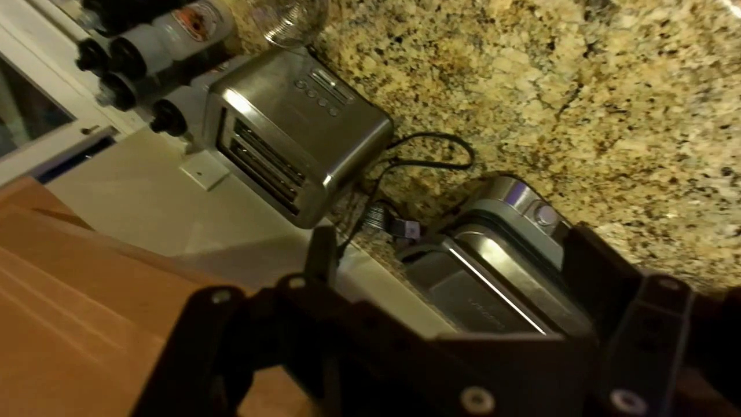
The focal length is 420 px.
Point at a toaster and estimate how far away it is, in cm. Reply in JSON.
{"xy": [297, 134], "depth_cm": 65.1}
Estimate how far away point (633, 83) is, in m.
0.522
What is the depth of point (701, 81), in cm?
48.4
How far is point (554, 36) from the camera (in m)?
0.534
